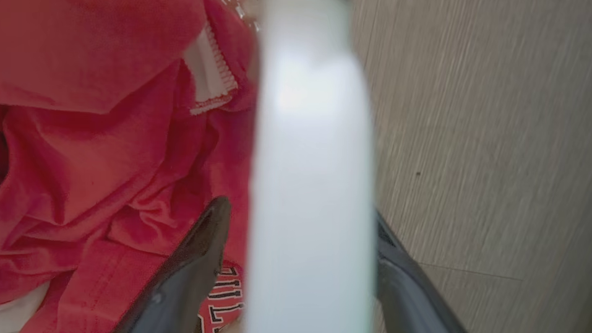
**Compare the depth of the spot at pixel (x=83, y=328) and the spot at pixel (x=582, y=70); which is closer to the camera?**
the spot at pixel (x=83, y=328)

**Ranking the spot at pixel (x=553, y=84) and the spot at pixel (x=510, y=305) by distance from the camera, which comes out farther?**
the spot at pixel (x=510, y=305)

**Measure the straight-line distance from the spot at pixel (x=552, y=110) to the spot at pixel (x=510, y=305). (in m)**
0.132 metres

